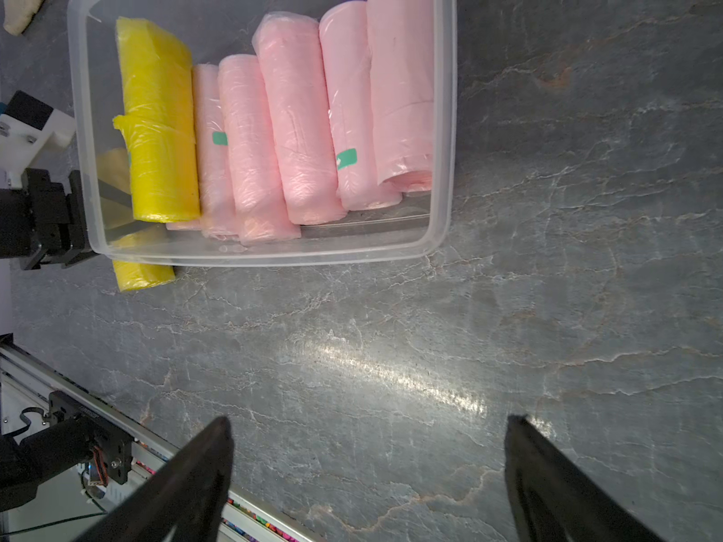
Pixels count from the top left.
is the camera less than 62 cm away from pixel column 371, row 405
yes
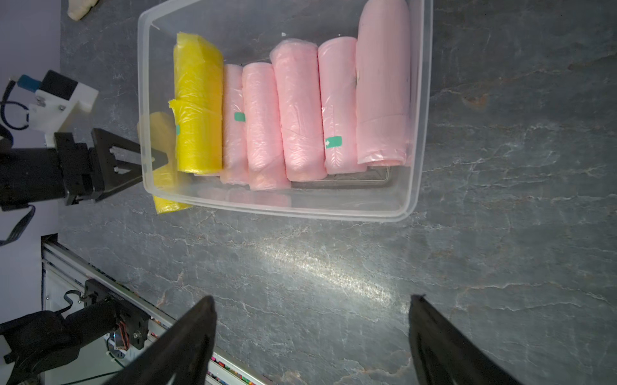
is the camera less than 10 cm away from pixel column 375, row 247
no
